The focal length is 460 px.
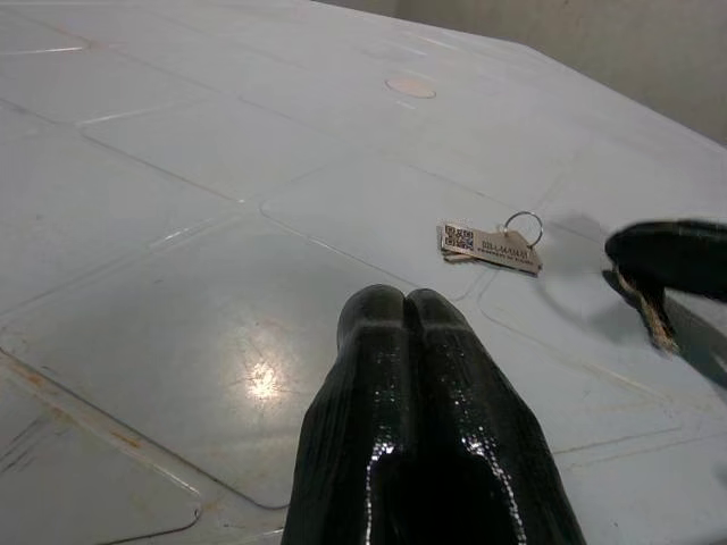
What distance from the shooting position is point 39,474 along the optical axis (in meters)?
0.11

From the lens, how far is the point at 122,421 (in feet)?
0.40

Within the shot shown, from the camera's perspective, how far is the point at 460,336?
0.07 meters

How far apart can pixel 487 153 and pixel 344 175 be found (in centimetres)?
13.2

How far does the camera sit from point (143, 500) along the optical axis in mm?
108

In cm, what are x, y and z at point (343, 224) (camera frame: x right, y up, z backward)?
(-1.2, 2.3, -22.1)

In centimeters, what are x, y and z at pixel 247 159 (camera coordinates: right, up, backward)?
(-6.7, 6.2, -25.1)

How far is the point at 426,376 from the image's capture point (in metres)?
0.07

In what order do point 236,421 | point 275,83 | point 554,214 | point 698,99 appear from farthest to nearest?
1. point 698,99
2. point 275,83
3. point 554,214
4. point 236,421

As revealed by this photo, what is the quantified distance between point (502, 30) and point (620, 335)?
3.327 ft

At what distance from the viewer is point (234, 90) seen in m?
0.33

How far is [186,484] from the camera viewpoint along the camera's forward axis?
113mm

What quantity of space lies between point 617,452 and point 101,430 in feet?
0.52

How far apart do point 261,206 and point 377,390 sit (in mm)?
171

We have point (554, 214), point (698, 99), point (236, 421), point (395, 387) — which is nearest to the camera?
point (395, 387)

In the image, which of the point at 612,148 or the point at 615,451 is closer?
the point at 615,451

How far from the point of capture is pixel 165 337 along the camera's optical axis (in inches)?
5.74

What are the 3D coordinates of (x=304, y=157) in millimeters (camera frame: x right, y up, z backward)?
(-37, 67, -268)

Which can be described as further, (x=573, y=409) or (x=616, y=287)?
(x=616, y=287)

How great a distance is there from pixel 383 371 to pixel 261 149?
0.738 ft

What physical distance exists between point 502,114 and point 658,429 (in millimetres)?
339

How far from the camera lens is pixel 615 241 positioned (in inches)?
8.92

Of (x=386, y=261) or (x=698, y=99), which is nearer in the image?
(x=386, y=261)
